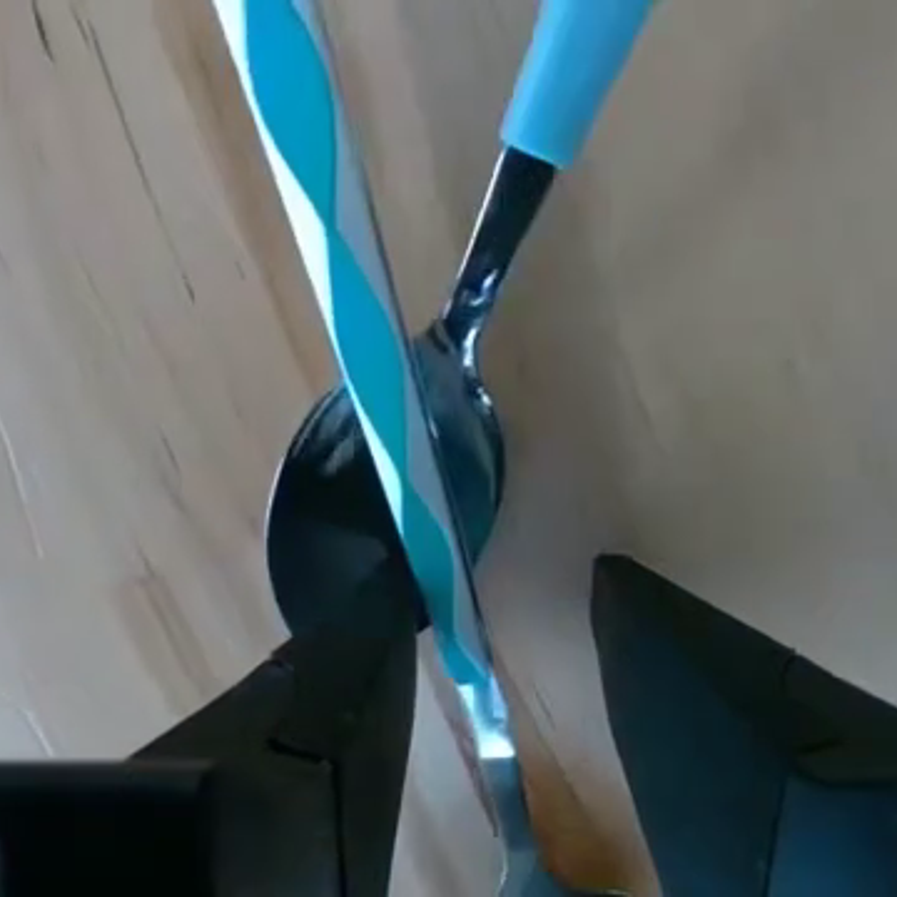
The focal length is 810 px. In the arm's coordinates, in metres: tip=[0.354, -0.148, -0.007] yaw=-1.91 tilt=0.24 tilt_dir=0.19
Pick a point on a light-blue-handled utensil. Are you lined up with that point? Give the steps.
Light-blue-handled utensil: at (360, 374)
Where the gripper would land: (513, 596)
Gap right in the image ≈ -0.015 m
Gap up in the image ≈ 0.031 m
Image right, in the arm's axes = (cos(yaw), sin(yaw)) = (cos(-1.91), sin(-1.91)) = (-0.333, -0.943)
Image up, in the arm's axes = (-sin(yaw), cos(yaw)) = (0.943, -0.333)
Move = gap right × image right + gap up × image up = -0.015 × (-0.333, -0.943) + 0.031 × (0.943, -0.333) = (0.034, 0.004) m
New position = tip + move = (0.354, -0.148) + (0.034, 0.004) = (0.388, -0.144) m
Distance to move = √(0.034² + 0.004²) = 0.034 m
Lined up (within 0.02 m)? 0.034 ≥ 0.02, so no
